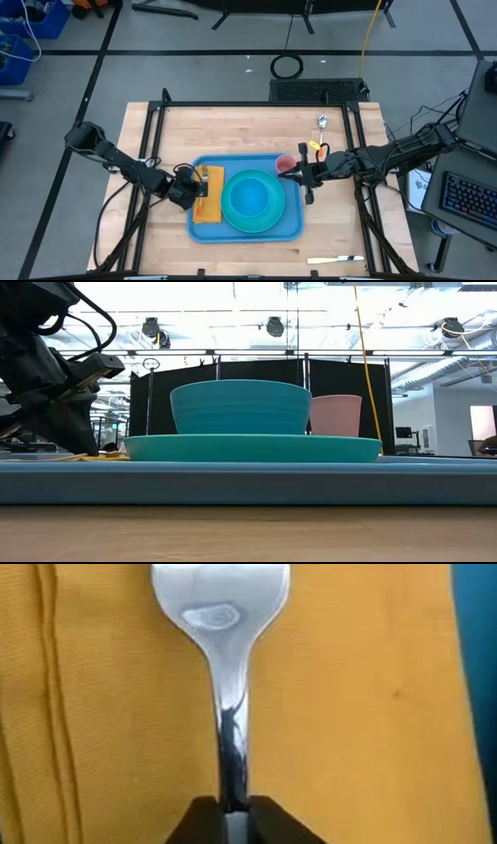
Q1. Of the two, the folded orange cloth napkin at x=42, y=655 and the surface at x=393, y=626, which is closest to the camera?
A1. The folded orange cloth napkin at x=42, y=655

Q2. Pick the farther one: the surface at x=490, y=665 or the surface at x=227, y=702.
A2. The surface at x=490, y=665

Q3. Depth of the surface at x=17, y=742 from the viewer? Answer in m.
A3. 0.088 metres

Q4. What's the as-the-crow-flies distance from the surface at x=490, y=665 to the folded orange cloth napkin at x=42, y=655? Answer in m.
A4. 0.135 metres

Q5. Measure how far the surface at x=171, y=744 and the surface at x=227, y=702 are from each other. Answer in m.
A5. 0.014 metres

